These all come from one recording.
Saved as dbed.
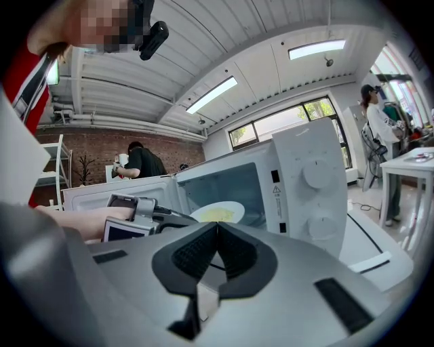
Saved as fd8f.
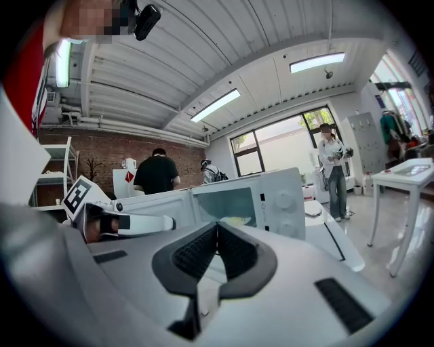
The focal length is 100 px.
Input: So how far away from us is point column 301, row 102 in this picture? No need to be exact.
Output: 2.0 meters
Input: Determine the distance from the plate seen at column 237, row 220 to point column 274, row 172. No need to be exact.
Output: 0.3 meters
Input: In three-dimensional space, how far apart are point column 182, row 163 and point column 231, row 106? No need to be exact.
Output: 2.2 meters
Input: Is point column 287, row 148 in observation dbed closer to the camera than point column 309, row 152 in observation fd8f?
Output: yes
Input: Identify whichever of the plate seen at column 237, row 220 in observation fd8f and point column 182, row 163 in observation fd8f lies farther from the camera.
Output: point column 182, row 163 in observation fd8f
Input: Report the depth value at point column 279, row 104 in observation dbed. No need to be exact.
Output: 2.3 meters
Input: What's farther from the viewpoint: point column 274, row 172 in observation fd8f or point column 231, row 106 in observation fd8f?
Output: point column 231, row 106 in observation fd8f
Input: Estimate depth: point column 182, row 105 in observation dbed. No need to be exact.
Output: 2.2 meters
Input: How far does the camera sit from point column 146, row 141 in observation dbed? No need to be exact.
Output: 2.3 meters
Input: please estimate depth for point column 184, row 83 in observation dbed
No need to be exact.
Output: 1.5 meters
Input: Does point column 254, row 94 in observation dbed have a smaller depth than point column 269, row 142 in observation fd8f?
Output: yes
